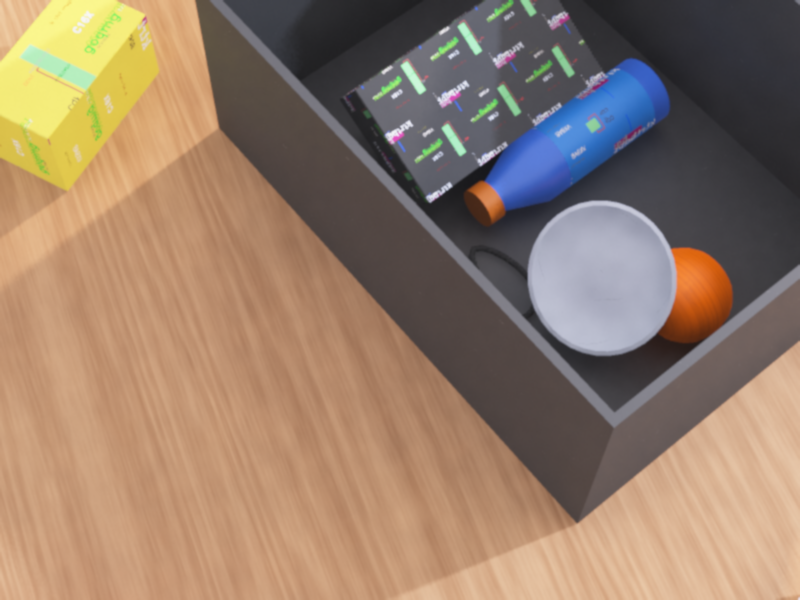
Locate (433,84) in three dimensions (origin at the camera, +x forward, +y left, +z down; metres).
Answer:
(0.995, -0.023, -0.150)

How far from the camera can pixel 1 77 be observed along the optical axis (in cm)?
101.0

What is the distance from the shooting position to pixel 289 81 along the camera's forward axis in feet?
2.922

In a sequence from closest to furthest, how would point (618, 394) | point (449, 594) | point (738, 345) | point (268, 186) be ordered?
point (738, 345), point (449, 594), point (618, 394), point (268, 186)

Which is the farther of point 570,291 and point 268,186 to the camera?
point 268,186

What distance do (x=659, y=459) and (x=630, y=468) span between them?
0.158 feet

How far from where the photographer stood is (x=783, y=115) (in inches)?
39.58

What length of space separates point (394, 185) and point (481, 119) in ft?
0.560

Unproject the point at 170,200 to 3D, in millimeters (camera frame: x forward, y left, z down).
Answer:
(1048, 168, -73)

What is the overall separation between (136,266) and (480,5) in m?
0.307

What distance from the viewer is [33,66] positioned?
1.015 metres

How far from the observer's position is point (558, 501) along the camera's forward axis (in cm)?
94.4

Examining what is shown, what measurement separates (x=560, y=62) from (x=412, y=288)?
21.8 centimetres

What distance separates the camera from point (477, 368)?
918mm

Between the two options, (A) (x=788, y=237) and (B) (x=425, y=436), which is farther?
(A) (x=788, y=237)

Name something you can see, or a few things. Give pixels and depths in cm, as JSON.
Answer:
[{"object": "box", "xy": [471, 91], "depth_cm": 100.4}]

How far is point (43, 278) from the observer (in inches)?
40.09

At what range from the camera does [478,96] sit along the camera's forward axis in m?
1.005
